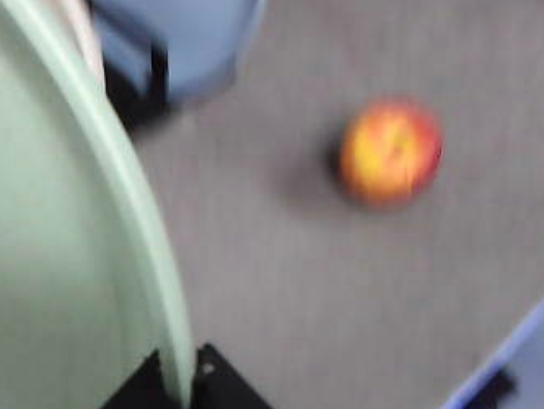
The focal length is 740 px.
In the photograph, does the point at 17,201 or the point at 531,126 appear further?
the point at 531,126

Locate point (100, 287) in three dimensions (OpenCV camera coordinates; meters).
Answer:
(-0.033, 0.016, 0.142)

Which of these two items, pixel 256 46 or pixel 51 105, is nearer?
pixel 51 105

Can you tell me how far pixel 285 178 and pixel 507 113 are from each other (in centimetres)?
20.3

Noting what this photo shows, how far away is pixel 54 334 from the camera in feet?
0.493

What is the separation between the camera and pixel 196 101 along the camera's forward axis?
0.612 metres

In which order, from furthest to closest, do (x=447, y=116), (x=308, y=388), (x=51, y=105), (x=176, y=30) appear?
(x=447, y=116) > (x=176, y=30) > (x=308, y=388) > (x=51, y=105)

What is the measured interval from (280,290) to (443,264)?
0.128 meters

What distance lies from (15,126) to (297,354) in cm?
40.4

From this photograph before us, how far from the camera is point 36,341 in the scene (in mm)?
153

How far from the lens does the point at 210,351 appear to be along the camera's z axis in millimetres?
126

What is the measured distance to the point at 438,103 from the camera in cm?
66.0

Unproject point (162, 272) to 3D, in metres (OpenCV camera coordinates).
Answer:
(-0.017, 0.011, 0.114)

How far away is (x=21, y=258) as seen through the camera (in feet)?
0.483

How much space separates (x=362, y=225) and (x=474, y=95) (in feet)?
0.563

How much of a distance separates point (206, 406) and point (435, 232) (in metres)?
0.505

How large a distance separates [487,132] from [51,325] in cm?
55.4

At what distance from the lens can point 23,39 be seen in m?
0.125

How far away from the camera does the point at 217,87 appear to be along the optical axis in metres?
0.650

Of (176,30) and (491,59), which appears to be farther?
(491,59)

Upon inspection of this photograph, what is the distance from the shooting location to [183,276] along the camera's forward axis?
1.772ft

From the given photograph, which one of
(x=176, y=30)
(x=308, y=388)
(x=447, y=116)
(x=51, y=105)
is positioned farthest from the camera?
(x=447, y=116)

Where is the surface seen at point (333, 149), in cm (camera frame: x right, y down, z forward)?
(5.0, -4.6, 62.6)
